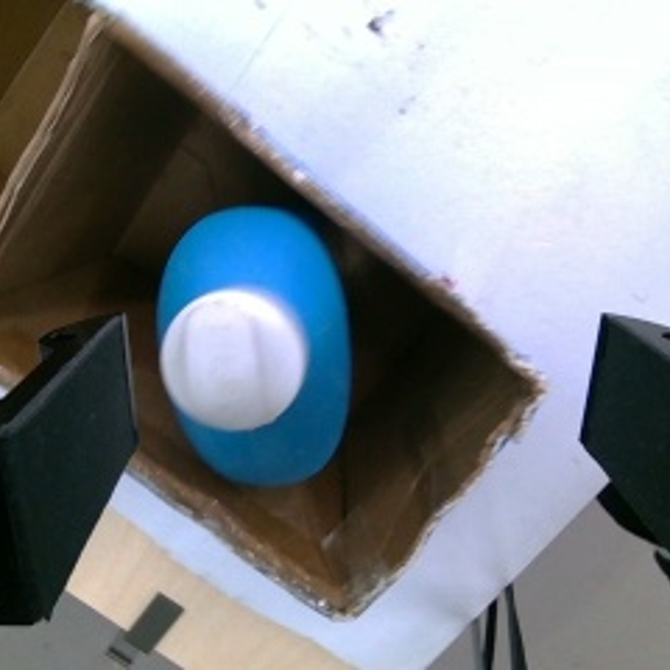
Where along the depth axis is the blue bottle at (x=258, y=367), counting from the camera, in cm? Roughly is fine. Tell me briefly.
Along the camera's viewing axis, the blue bottle at (x=258, y=367) is 13 centimeters out.
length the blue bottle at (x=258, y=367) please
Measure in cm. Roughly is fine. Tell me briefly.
Taking its longest dimension, the blue bottle at (x=258, y=367) measures about 8 centimeters.
